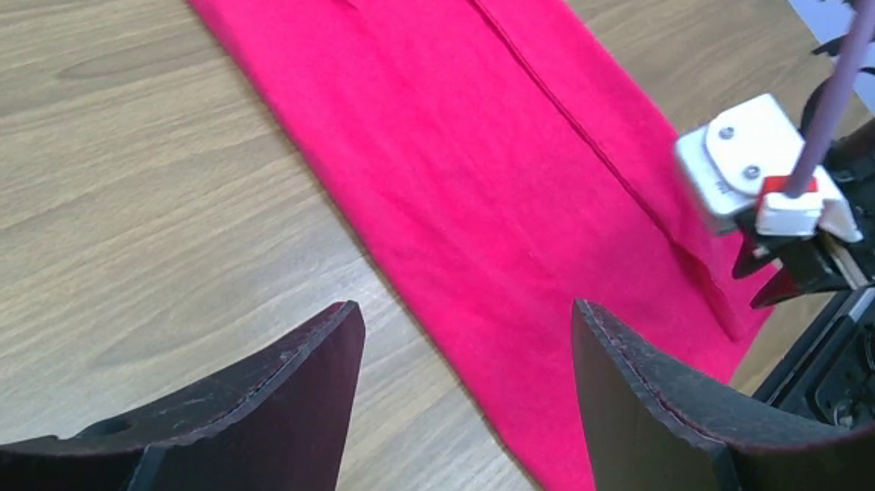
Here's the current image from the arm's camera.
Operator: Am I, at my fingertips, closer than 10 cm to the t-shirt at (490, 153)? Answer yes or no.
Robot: no
